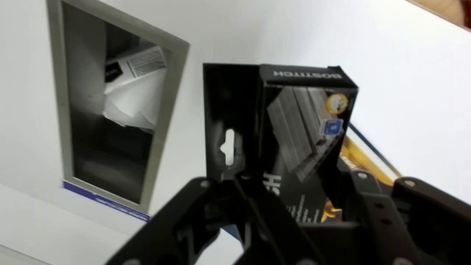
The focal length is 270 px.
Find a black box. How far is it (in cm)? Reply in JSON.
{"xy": [267, 99], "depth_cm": 11.8}
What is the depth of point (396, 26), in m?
0.239
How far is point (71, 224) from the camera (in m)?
0.559
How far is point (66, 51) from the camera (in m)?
0.336
